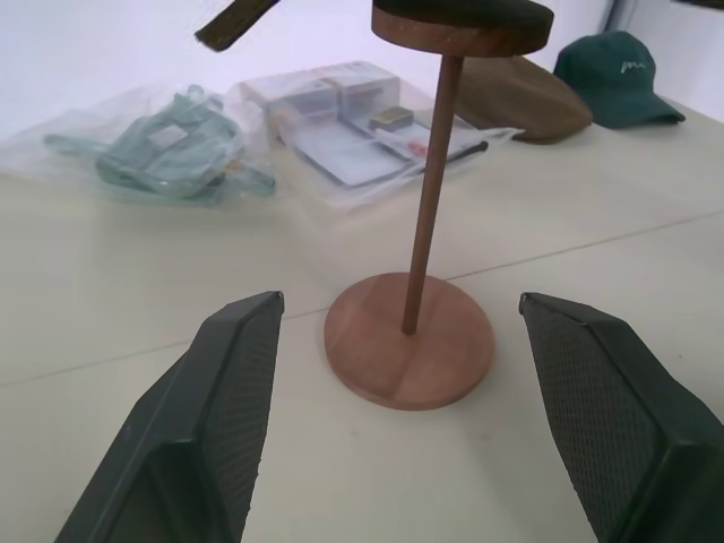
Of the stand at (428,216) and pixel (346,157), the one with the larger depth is pixel (346,157).
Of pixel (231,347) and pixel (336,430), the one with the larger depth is pixel (336,430).
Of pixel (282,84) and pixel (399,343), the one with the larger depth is pixel (282,84).
